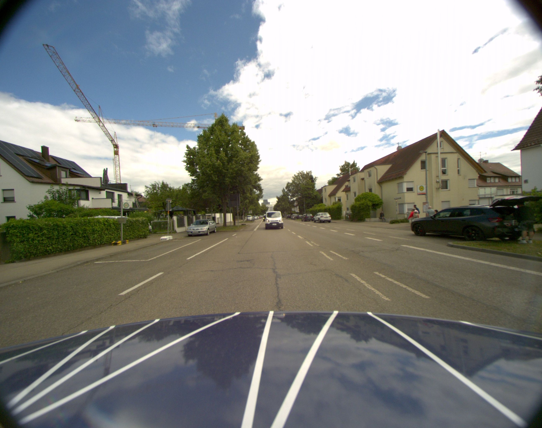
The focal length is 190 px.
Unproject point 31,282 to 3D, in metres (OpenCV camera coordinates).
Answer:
(-6.74, 1.85, 5.35)

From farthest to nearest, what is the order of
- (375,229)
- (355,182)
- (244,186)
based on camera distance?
(355,182) → (244,186) → (375,229)

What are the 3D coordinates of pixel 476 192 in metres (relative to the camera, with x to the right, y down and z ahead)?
(26.96, -3.09, 25.15)

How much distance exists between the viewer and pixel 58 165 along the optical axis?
26.3 m

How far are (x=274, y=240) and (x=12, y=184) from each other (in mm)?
28506

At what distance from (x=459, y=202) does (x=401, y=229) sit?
16.3 meters

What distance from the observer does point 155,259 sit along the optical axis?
8.04 metres

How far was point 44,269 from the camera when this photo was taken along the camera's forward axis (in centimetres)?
648

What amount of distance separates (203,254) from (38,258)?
6.16m

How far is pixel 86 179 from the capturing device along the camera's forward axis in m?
23.1

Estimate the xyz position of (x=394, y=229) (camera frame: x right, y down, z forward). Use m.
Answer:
(10.70, 1.13, 16.61)

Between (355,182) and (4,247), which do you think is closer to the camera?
(4,247)

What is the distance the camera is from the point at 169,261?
7483 millimetres

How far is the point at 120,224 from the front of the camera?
11152mm

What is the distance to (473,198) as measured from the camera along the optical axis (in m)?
25.1

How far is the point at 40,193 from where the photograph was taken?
789 inches

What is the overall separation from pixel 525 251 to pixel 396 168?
947 inches

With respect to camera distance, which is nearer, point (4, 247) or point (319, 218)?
point (4, 247)

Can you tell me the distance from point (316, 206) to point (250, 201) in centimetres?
1848

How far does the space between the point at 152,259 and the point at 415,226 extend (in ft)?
47.5

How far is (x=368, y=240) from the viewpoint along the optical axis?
434 inches

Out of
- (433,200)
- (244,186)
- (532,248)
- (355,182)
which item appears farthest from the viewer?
(355,182)

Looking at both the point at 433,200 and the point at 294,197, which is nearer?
the point at 433,200
